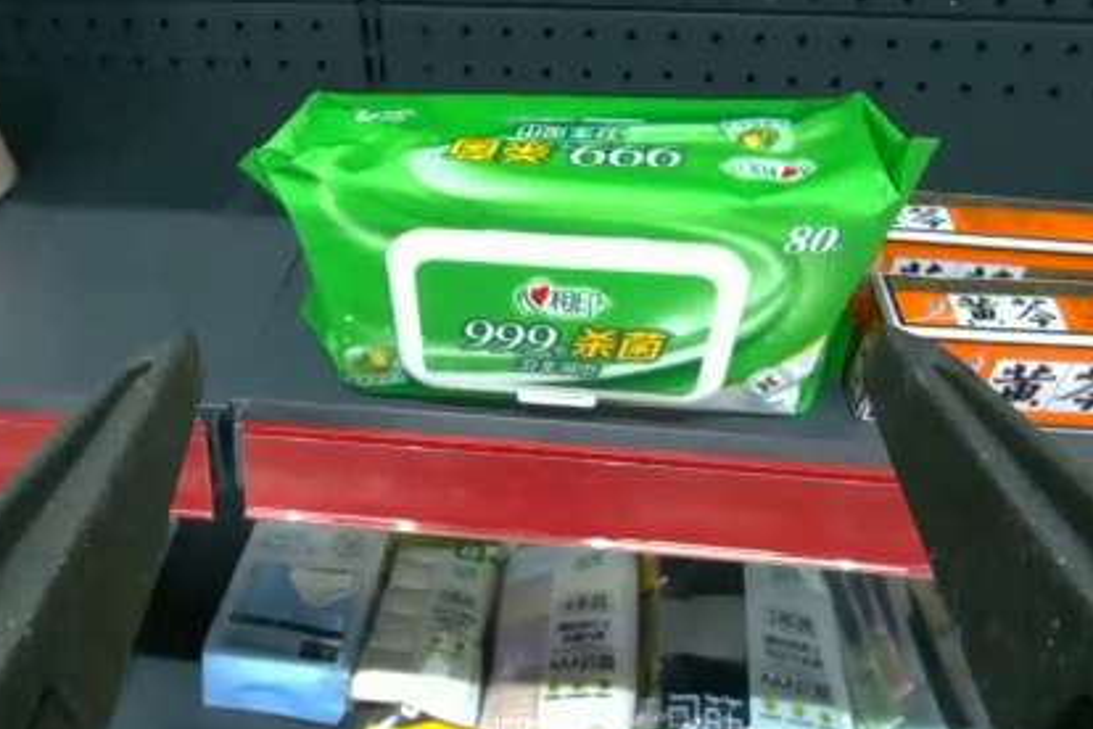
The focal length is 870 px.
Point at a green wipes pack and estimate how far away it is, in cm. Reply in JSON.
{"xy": [579, 252], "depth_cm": 28.9}
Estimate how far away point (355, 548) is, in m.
0.783
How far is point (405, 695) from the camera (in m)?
0.724
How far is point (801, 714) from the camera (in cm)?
67.2
